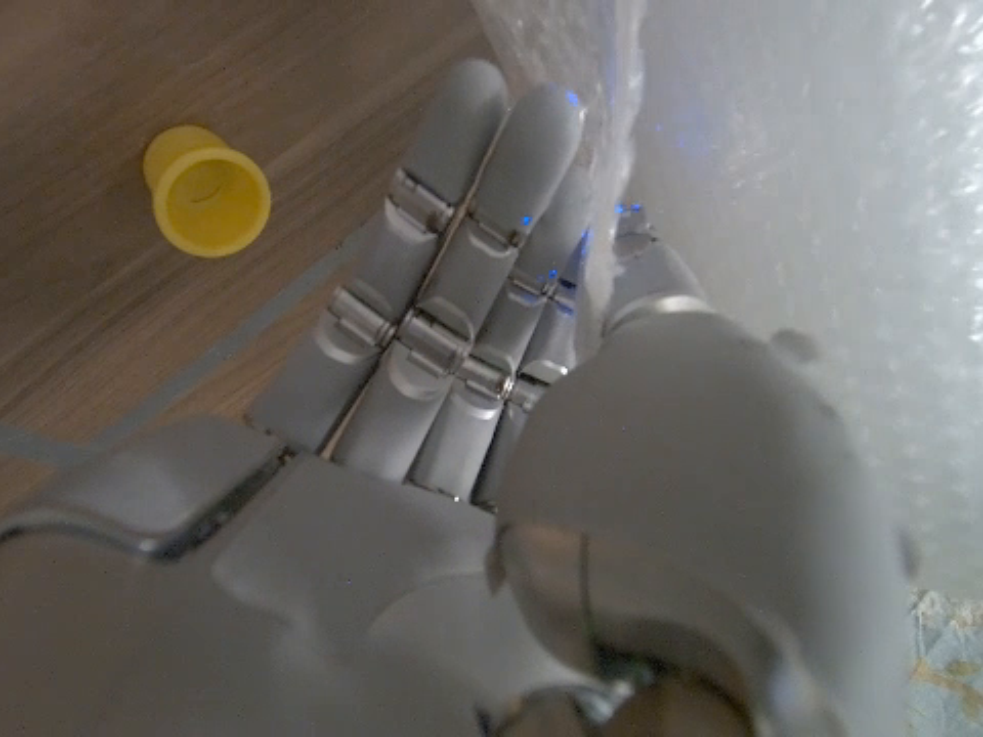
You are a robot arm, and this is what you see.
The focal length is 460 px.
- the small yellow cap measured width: 5.1cm
